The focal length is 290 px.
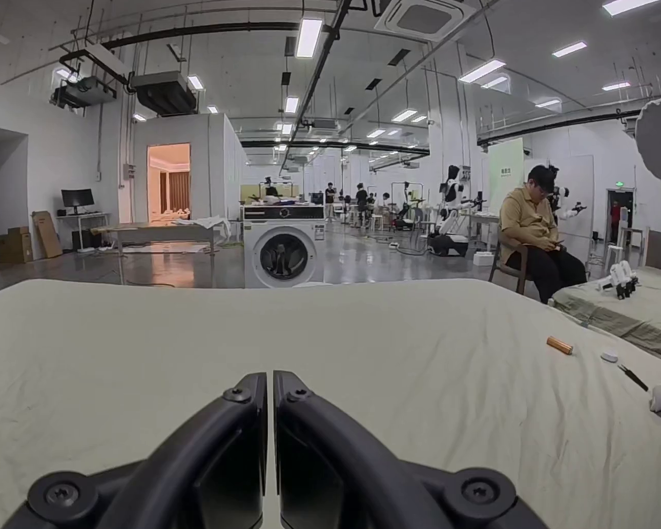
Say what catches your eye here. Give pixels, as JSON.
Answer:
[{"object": "orange cylinder", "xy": [560, 345]}]

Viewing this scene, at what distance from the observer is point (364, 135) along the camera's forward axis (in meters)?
8.268

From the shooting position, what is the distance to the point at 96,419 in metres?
0.287

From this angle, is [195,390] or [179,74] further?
[179,74]

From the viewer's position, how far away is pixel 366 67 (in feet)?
24.988

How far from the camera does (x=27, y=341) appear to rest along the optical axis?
39.4 centimetres

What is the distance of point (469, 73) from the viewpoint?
14.499 ft

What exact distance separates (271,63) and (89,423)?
30.557ft

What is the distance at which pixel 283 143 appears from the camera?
24.480 ft

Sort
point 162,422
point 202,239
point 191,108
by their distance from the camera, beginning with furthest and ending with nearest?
point 191,108 > point 202,239 > point 162,422

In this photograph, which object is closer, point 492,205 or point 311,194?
point 492,205

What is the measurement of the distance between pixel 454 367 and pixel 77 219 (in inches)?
257.53

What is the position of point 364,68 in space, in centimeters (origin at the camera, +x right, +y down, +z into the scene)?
(129.3, -594.6, 765.3)

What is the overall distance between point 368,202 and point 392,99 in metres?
3.423

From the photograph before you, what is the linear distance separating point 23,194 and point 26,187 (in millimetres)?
138

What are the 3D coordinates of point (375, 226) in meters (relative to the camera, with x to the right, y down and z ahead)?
(1.277, -1.030, 8.048)

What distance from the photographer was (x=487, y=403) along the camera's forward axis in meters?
0.408

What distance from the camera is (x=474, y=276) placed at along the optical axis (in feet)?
11.666
